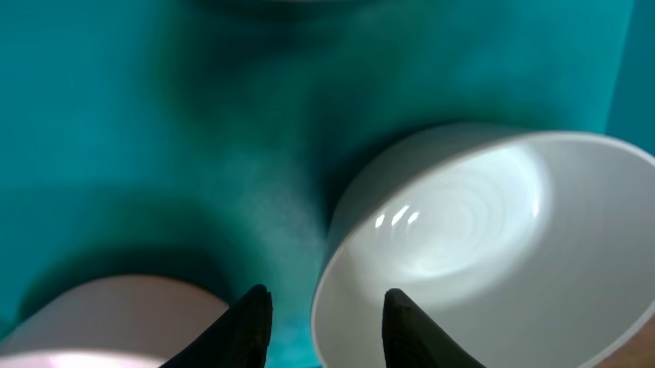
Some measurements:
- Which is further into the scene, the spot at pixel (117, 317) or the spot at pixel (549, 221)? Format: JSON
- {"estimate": "spot at pixel (549, 221)"}
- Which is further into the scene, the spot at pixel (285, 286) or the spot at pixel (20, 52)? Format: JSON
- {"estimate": "spot at pixel (285, 286)"}
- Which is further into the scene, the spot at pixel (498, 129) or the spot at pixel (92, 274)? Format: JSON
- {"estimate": "spot at pixel (92, 274)"}
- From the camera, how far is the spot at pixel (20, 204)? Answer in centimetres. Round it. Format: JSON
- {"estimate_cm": 13}
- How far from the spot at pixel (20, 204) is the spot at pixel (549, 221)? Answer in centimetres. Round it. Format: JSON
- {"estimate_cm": 21}
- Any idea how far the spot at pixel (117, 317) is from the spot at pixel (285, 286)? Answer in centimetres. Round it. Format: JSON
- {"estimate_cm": 7}
